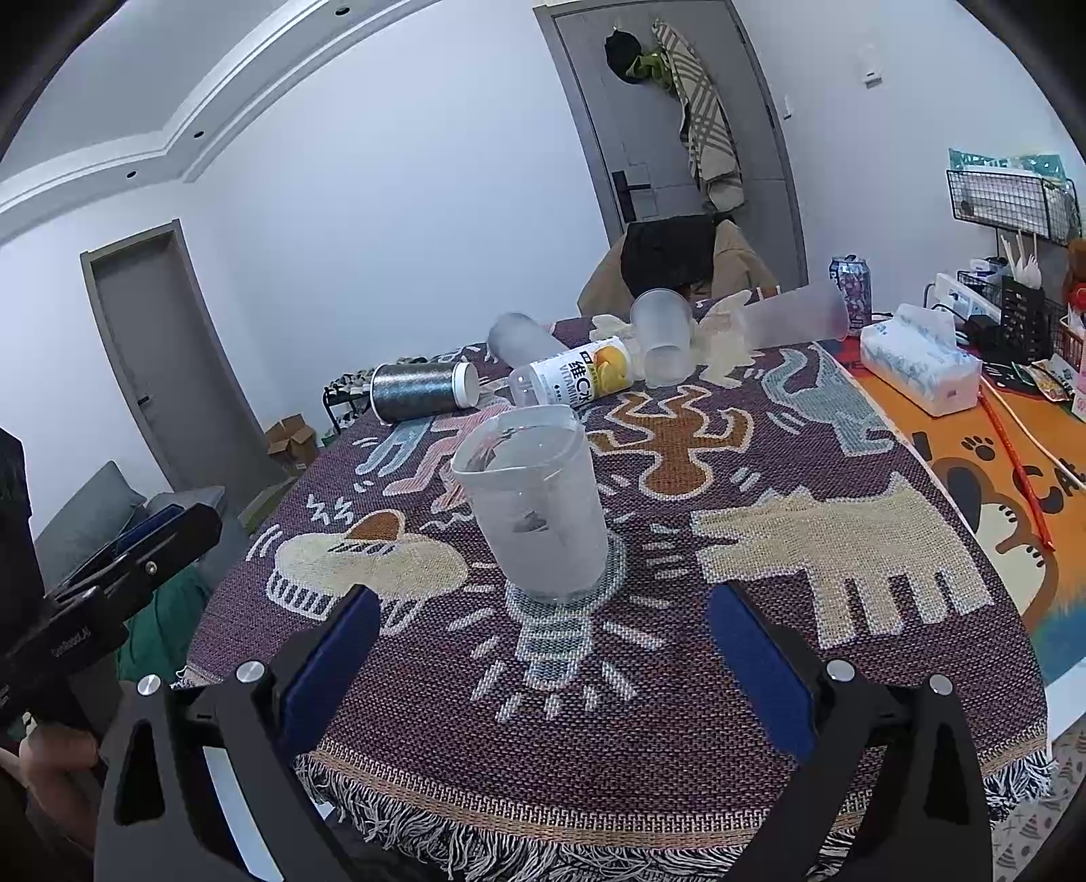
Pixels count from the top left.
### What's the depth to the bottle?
about 43.2 centimeters

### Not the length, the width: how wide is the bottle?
about 6.2 centimeters

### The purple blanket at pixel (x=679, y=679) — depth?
about 18.0 centimeters

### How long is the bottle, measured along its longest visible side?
about 13.5 centimeters

